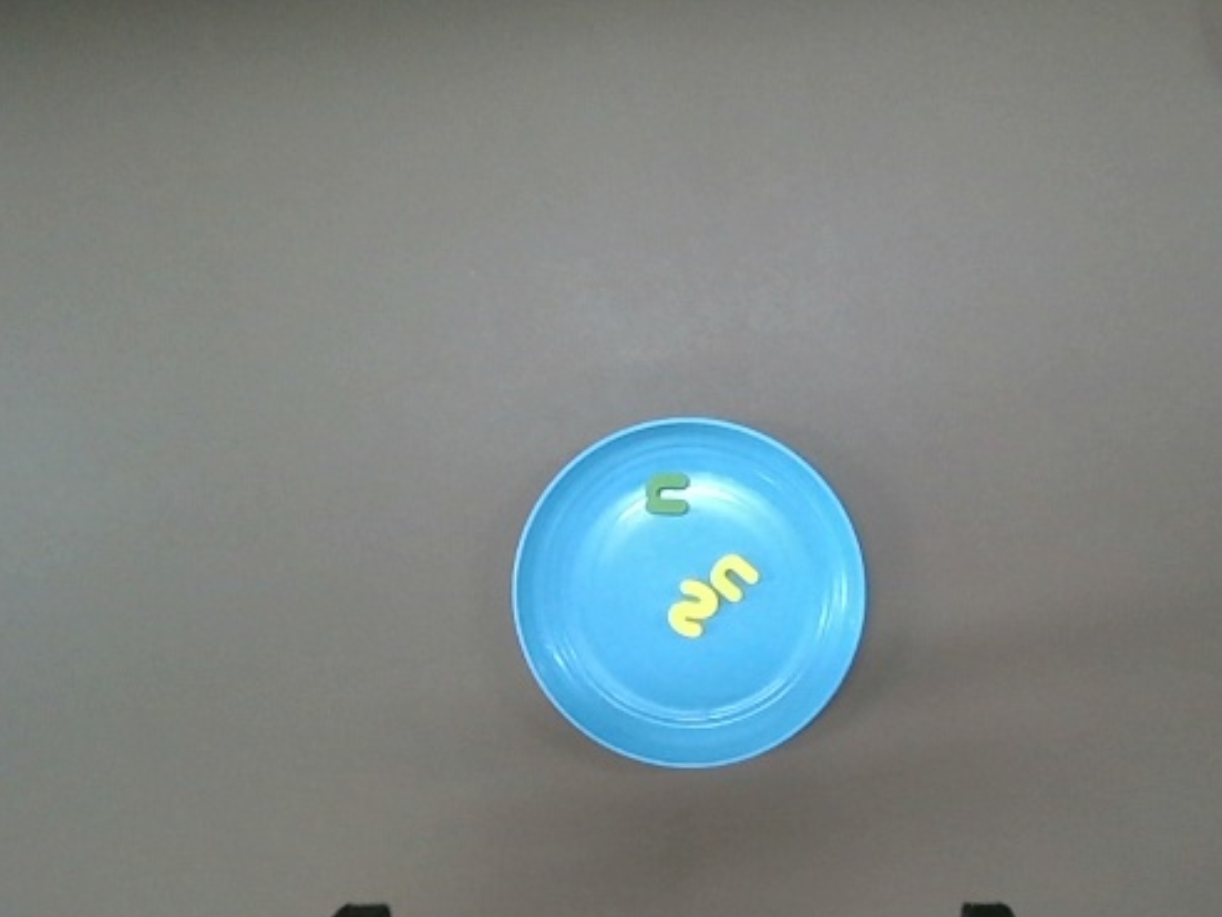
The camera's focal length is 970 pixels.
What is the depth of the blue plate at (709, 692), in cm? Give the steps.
Actual span: about 19.8 cm
Edge pixels: (565, 468), (814, 717)
Span in pixels = sqrt((814 - 565)^2 + (717 - 468)^2) = 352 px
Distance from the camera = focal length * actual span / span in pixels = 970 * 19.8 / 352 = 54.6 cm
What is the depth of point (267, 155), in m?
0.54
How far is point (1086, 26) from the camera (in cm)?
53.8
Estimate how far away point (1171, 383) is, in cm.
55.6
